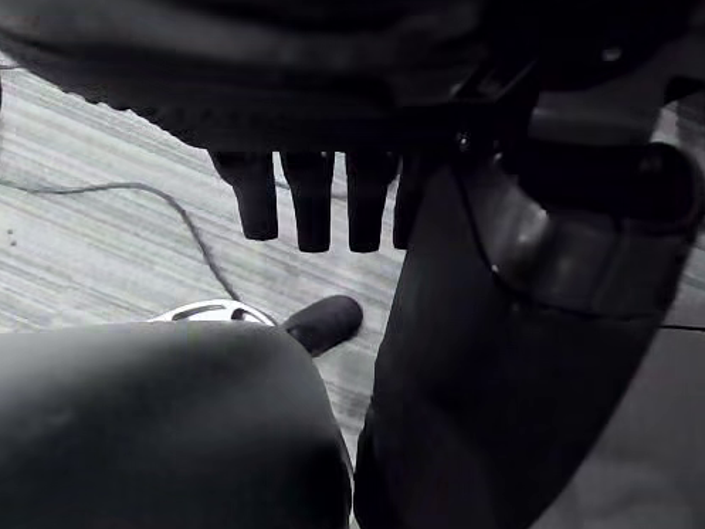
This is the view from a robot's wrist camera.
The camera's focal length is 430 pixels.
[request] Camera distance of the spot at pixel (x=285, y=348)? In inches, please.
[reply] 3.9 in
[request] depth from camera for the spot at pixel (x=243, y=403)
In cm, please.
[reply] 7.2 cm
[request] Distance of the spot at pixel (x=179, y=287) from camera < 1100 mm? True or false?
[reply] True
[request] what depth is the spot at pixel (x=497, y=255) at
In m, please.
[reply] 0.050 m
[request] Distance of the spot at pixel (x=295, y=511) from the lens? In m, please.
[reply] 0.068 m
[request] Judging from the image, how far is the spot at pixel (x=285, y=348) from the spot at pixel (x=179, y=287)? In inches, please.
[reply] 22.8 in
